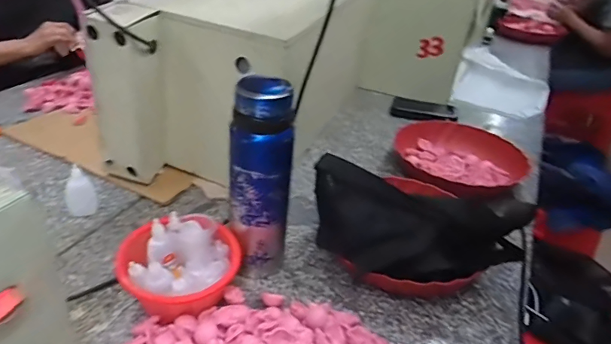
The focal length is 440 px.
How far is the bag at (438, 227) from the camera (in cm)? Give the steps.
Endpoints: (316, 205), (522, 256)
True size ~ 28.1 cm
Size in the image = sqrt((522 - 316)**2 + (256 - 205)**2) = 212 px
Depth = focal length * true size / size in the image = 440 * 28.1 / 212 = 58.3 cm
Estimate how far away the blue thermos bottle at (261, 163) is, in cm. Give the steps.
Endpoints: (261, 75), (261, 276)
True size ~ 25.8 cm
Size in the image = 276 - 75 = 201 px
Depth = focal length * true size / size in the image = 440 * 25.8 / 201 = 56.5 cm
